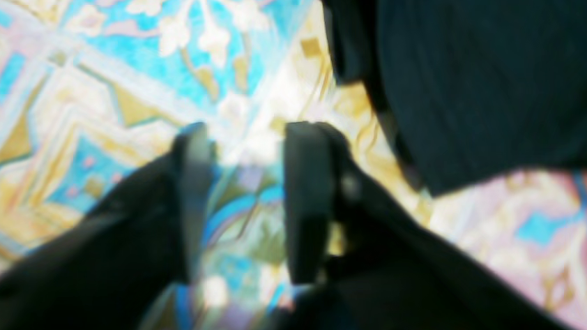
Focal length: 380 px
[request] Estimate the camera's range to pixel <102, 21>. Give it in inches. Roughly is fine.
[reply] It's about 6 inches away.
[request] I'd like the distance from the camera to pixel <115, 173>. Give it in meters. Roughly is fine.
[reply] Pixel <115, 173> sits about 0.14 meters away.
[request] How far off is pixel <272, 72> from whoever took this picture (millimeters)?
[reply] Its depth is about 153 millimeters.
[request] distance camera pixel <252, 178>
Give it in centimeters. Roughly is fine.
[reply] Pixel <252, 178> sits about 15 centimeters away.
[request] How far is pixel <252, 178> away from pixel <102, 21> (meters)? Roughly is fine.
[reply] approx 0.09 meters
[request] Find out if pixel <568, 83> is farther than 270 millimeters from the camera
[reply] no
